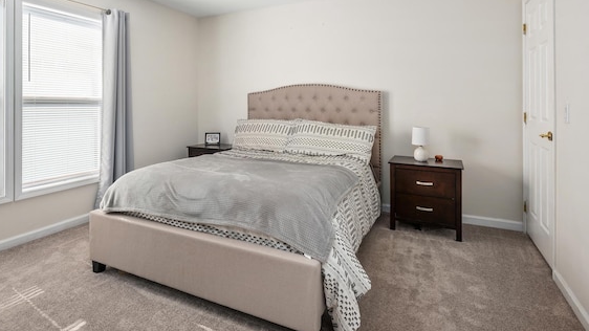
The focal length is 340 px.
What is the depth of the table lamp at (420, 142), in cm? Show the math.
Edges: (419, 126), (420, 162)
Actual size: about 33.0 cm
Size in the image = sqrt((420 - 419)^2 + (162 - 126)^2) = 36 px
Depth = focal length * actual size / size in the image = 340 * 33.0 / 36 = 311.7 cm
